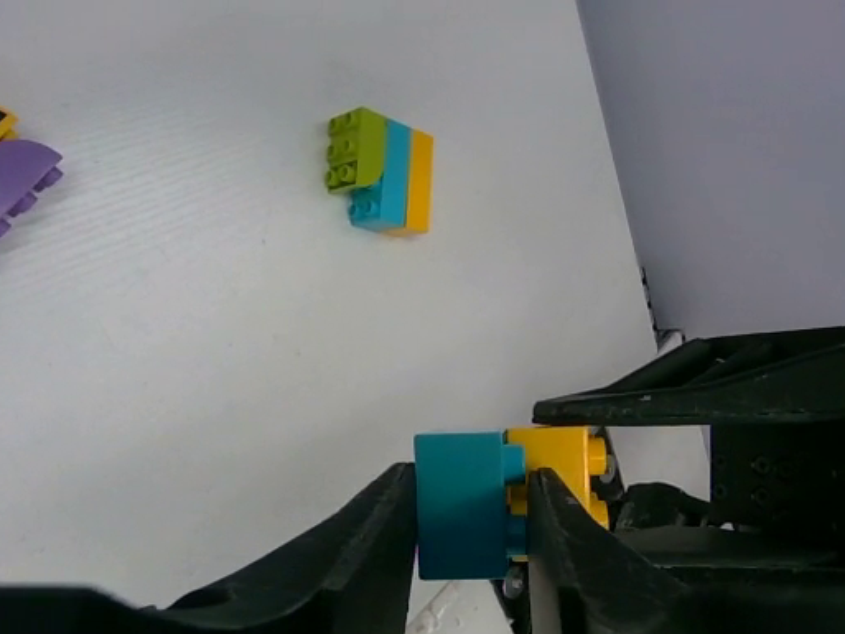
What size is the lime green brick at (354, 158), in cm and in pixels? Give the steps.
Actual size ≈ 4.6 cm
Edge pixels: (353, 188), (358, 109)
Size in pixels = sqrt((358 - 353)^2 + (188 - 109)^2) = 79 px
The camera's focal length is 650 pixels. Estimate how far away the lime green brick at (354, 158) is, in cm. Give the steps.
Distance = focal length * actual size / size in pixels = 650 * 4.6 / 79 = 37.8 cm
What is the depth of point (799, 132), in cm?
57.0
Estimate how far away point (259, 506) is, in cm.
37.9
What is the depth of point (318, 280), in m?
0.398
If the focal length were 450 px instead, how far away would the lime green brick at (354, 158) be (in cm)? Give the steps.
Distance = focal length * actual size / size in pixels = 450 * 4.6 / 79 = 26.2 cm
